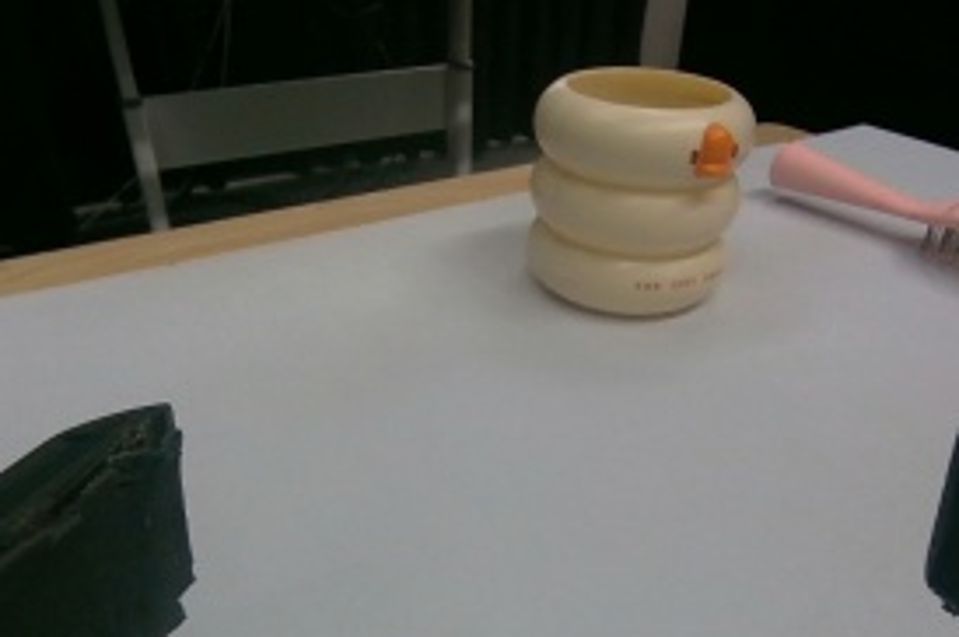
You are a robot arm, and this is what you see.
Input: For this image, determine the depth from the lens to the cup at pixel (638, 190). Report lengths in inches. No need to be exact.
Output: 13 inches.
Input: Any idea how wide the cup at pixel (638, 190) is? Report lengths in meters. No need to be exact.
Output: 0.10 meters.
